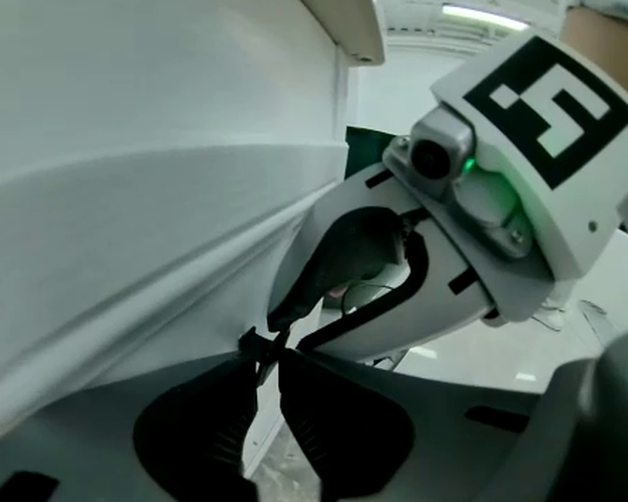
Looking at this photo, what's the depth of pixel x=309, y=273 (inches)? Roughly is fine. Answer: 5 inches
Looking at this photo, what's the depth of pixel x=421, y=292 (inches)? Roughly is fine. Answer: 4 inches
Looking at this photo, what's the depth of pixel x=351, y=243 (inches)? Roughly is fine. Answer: 5 inches
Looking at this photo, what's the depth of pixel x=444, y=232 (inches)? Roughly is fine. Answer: 4 inches
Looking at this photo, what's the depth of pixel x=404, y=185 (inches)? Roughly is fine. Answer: 4 inches
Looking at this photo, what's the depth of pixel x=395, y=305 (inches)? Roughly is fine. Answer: 4 inches
